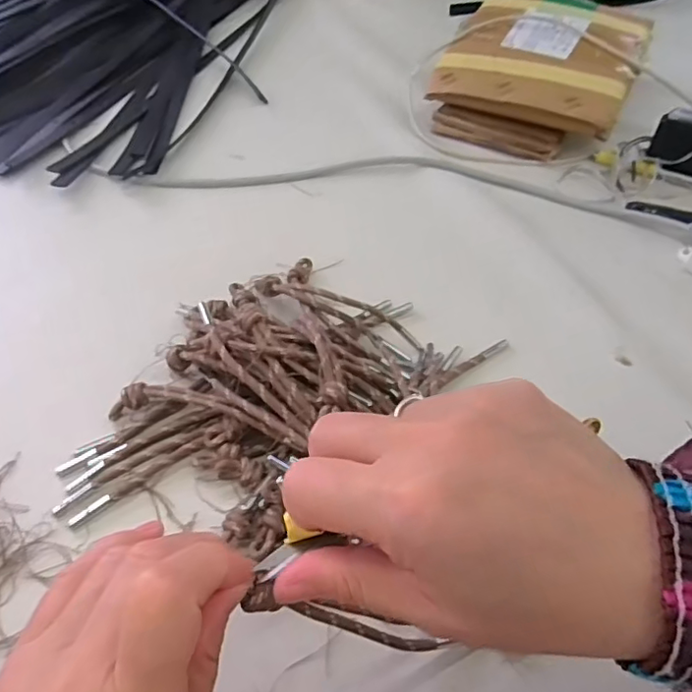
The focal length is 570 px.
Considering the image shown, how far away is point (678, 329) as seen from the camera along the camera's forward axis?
0.414m

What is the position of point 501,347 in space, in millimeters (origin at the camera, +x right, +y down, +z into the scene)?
(110, 1, 408)

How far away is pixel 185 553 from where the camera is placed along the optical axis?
0.173 meters

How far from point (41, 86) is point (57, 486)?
508 millimetres

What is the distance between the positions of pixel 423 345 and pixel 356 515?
248 mm

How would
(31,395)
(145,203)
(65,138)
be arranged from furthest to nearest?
(65,138) > (145,203) > (31,395)

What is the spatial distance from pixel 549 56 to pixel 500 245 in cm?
25.7

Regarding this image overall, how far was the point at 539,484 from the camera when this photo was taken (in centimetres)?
16.5

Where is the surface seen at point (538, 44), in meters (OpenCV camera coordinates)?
(0.200, -0.314, 0.593)

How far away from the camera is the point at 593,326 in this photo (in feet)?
1.371

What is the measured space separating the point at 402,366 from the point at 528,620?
0.233 m

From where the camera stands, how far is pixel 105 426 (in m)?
0.362

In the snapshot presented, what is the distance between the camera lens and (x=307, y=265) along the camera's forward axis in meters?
0.449

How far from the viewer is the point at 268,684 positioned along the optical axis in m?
0.267

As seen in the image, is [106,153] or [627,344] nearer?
[627,344]

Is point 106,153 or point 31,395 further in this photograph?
point 106,153

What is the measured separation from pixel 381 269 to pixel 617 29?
0.407 m

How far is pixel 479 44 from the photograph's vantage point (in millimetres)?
603

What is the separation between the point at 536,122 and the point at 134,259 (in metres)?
0.399

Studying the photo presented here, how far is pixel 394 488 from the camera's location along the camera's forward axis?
0.161 m

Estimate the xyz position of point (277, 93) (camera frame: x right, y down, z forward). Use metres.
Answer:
(-0.079, -0.290, 0.649)

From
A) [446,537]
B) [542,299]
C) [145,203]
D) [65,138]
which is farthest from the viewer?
[65,138]

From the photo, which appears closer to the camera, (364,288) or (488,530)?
(488,530)
